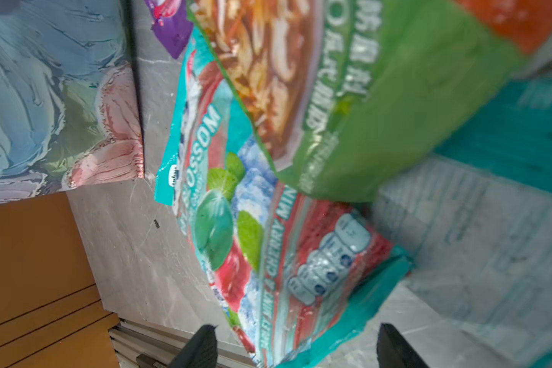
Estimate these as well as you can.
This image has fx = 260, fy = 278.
Q1. How far across, left or right, is the bag near (303, 272) from the jaws (mm)? Number only. Use signs: + is right.
A1. 4

Q2. what sideways move puts the gripper in line with the green packet near (359, 64) (mm)? Number only. Use signs: + is right.
A2. 16

Q3. Work out whether, in its camera frame, the gripper shifts up or down to point straight at the bag near (303, 272).
A3. up

Q4. Tell me the distance between the camera and the green packet near (359, 64). Report lengths in mm. Number only.
A4. 61

Q5. Report the depth value at the bag near (303, 272). Report lengths in mm. Number only.
A5. 97

Q6. The green packet near (359, 64): does the gripper go up or down in its camera picture to point straight at it?
A6. up

